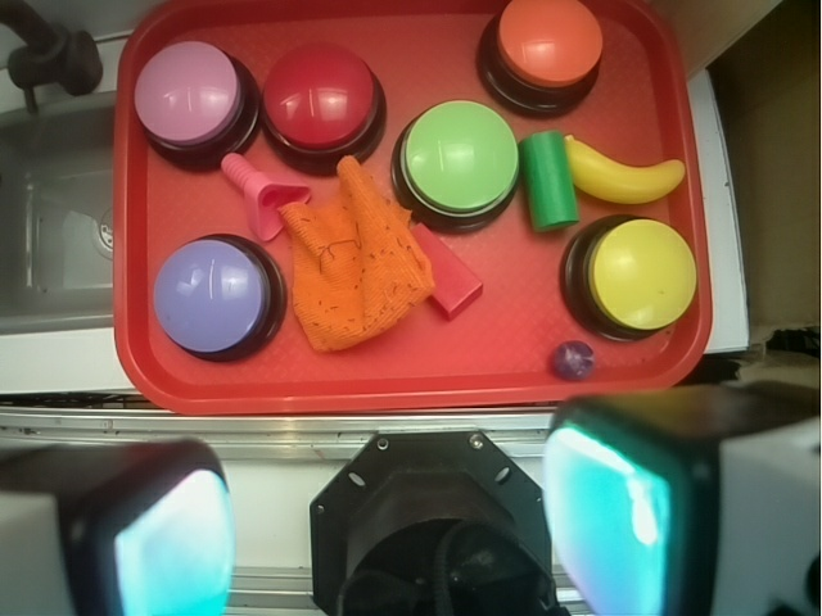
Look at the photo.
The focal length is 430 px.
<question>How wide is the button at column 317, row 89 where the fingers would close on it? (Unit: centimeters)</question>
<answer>It's about 7.4 centimeters across.</answer>
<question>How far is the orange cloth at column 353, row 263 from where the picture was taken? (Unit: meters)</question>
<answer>I'd say 0.266 meters.</answer>
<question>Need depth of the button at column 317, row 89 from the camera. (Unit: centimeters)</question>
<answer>Around 25.6 centimeters.</answer>
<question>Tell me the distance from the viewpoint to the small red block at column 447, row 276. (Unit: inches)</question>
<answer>10.7 inches, roughly.</answer>
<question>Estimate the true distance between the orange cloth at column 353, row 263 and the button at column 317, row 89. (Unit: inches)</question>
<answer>Around 4.3 inches, point to point.</answer>
